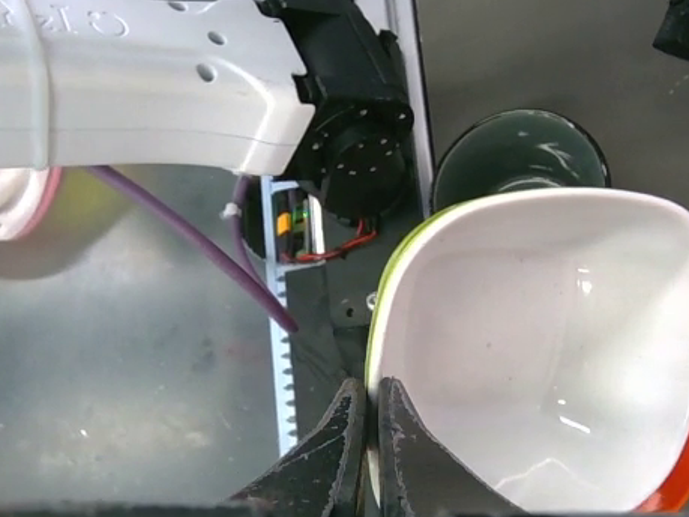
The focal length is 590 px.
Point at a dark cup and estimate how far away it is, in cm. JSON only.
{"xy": [518, 149], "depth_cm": 33.1}
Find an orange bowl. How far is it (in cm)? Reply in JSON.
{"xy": [679, 487], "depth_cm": 26.6}
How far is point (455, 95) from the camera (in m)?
0.402
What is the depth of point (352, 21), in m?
0.285
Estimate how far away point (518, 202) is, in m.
0.141
